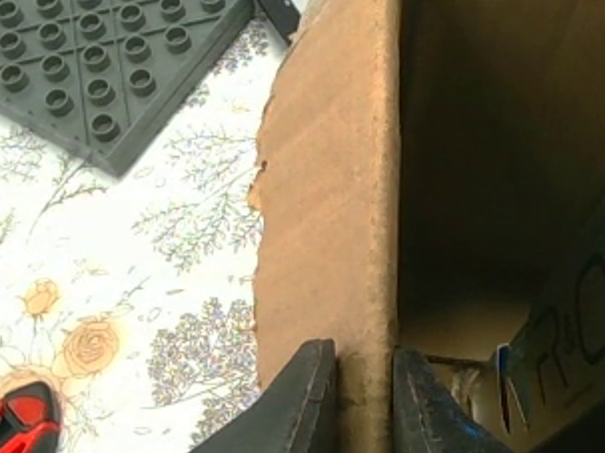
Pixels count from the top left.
1. Tell me the distance from the viewpoint to point (528, 48). Reply in plain English.
21.6 cm from the camera.
2. Checking: how far is point (258, 442) from my camera right now? Reply in plain English.
Roughly 9.5 cm from the viewpoint.
3. What's the as-the-crow-flies distance from point (496, 6) to point (142, 222)? Reply in plain English.
Just about 25.3 cm.
4. Calculate the distance from point (528, 48) to point (10, 426). Reply in plain English.
I get 27.7 cm.
5. Work out how far point (10, 426) is from the camera's viewpoint. Reply in plain English.
Somewhere near 35.7 cm.
6. Say how far point (258, 442) is from point (128, 316). Reply in plain English.
Around 30.5 cm.
7. Guess how far point (496, 452) is from the lens. Reply in plain English.
That's 9.1 cm.
8. What's the depth of point (128, 316) in this frame? Reply in plain English.
Roughly 38.9 cm.
